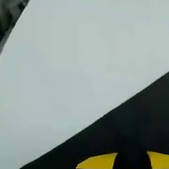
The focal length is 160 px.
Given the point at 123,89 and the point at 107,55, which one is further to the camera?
the point at 107,55

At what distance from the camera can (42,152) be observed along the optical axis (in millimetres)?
163

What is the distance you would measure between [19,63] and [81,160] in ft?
0.62

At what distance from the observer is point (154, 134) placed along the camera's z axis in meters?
0.14

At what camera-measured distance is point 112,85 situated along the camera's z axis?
18.6cm

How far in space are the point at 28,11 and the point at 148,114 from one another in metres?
0.39

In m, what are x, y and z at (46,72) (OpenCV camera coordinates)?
(-0.054, -0.017, 0.228)

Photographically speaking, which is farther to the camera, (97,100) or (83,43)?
(83,43)

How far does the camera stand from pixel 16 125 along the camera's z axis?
7.60 inches

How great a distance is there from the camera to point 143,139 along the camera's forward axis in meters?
0.14

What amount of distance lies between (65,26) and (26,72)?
108 millimetres

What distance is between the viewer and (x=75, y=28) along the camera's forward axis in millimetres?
271

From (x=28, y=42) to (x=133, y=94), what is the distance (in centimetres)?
21.7

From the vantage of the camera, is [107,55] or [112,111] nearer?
[112,111]

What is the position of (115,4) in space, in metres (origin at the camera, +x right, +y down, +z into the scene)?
(0.053, -0.156, 0.289)

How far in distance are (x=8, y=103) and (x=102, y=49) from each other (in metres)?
0.15

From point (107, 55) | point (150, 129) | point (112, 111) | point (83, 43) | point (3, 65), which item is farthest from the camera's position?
point (3, 65)

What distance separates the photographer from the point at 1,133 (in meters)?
0.19

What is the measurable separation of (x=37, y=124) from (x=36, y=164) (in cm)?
4.7

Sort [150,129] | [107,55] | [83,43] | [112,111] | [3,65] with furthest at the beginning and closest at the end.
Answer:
[3,65]
[83,43]
[107,55]
[112,111]
[150,129]

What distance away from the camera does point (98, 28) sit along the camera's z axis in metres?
0.25

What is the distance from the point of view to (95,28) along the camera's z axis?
0.26 m

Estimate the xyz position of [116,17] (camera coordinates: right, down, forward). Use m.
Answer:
(0.051, -0.115, 0.260)
